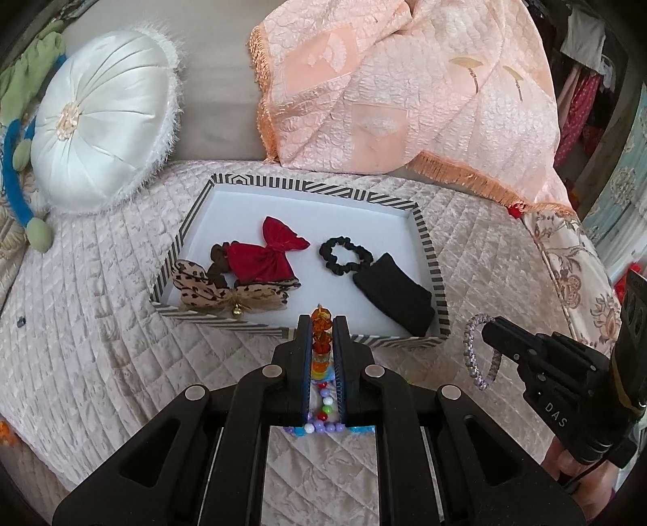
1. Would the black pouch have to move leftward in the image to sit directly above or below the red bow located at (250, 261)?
Yes
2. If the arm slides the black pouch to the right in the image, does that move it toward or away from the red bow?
Away from
